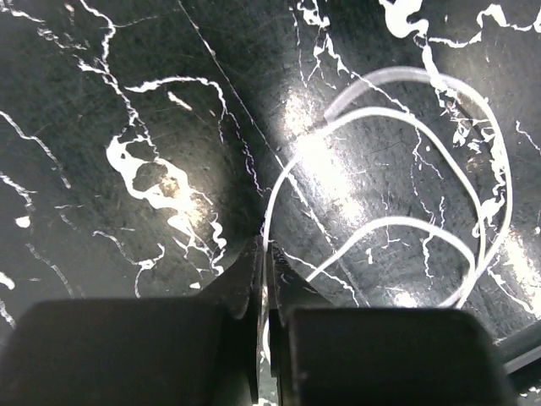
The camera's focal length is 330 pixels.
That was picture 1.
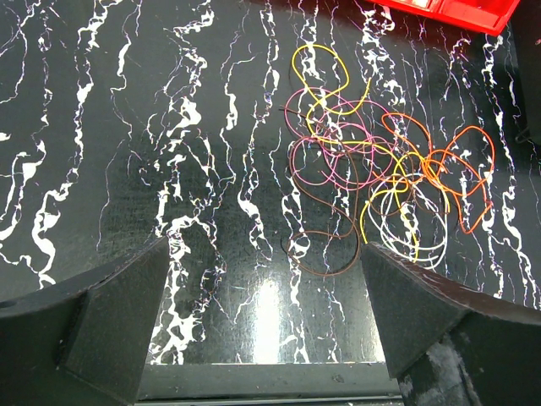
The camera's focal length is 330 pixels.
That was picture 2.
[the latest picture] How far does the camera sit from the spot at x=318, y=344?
379 millimetres
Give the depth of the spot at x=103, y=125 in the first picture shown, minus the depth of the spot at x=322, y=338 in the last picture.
-243 millimetres
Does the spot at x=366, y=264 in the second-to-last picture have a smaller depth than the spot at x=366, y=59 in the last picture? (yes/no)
yes
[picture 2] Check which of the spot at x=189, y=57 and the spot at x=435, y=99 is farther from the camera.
the spot at x=435, y=99
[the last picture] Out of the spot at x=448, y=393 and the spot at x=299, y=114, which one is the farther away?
the spot at x=299, y=114
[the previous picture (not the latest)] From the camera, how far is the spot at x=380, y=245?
162 millimetres
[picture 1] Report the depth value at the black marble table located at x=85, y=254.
155 millimetres
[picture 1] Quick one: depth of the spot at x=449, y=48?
137 millimetres
